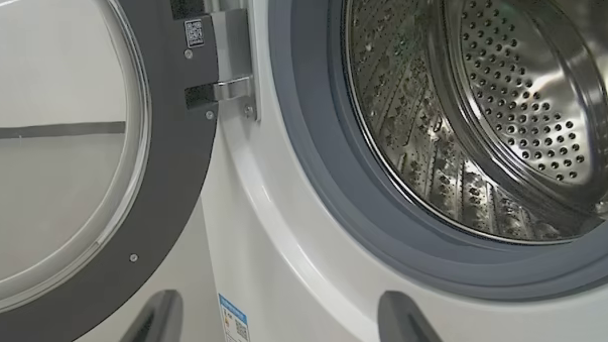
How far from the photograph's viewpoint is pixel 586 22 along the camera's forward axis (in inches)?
19.88

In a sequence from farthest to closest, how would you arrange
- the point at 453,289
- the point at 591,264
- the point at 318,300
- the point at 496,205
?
1. the point at 496,205
2. the point at 318,300
3. the point at 453,289
4. the point at 591,264

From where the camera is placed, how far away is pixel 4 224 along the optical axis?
367 mm

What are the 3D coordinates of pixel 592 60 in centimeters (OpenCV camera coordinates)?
(28.0, -10.7, 51.2)

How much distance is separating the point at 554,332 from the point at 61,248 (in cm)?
36.9

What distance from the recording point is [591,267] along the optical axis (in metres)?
0.28

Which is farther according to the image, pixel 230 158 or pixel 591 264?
pixel 230 158

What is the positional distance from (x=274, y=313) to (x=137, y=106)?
25.8 centimetres

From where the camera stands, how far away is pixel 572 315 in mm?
293

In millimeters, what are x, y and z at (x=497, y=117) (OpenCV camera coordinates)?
(222, -60, 596)

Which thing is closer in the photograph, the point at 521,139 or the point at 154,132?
the point at 154,132

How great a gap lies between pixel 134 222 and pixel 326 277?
18.3 cm

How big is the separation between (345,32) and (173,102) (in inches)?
6.10

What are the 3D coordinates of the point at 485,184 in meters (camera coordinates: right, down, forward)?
(0.214, 0.017, 0.601)

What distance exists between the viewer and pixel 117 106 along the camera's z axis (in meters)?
0.40

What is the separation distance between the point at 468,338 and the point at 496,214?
25.4 cm

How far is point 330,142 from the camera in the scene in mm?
434

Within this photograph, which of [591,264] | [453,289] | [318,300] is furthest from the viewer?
[318,300]

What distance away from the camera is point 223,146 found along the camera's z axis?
491 millimetres

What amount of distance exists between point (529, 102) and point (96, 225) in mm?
472

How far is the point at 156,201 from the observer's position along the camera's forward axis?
0.44 m

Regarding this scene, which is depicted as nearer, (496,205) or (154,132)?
(154,132)

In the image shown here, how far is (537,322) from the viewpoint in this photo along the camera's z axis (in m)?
0.31
